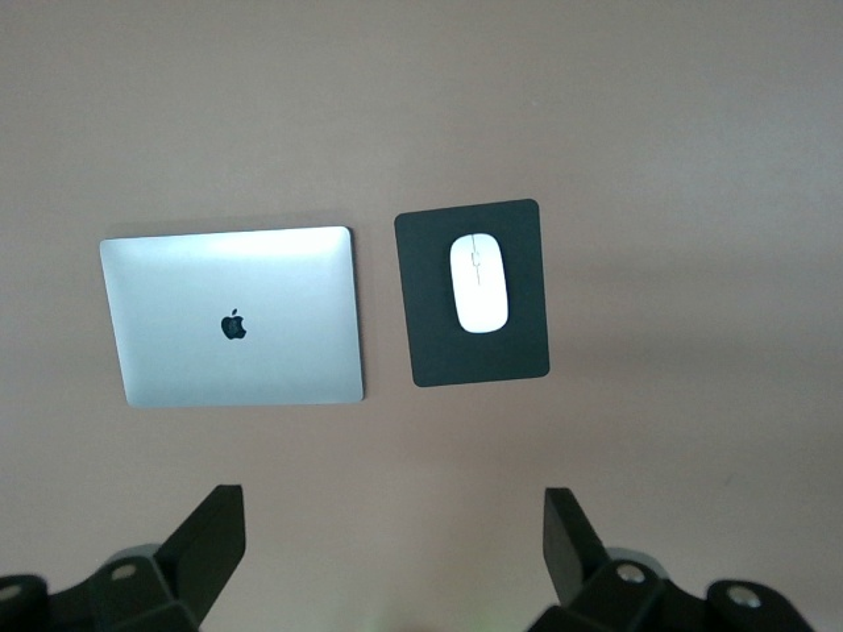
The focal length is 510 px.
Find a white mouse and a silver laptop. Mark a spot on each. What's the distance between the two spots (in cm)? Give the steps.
White mouse: pixel (478, 277), depth ≈ 57.3 cm
Silver laptop: pixel (229, 319), depth ≈ 61.5 cm
Gap across the image ≈ 29.9 cm
Depth gap = 61.5 − 57.3 = 4.2 cm
Distance = √(gap across the image² + depth gap²) = √(29.9² + 4.2²) = 30.2 cm
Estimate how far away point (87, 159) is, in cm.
59.4
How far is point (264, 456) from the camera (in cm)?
65.7
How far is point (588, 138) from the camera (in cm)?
55.8
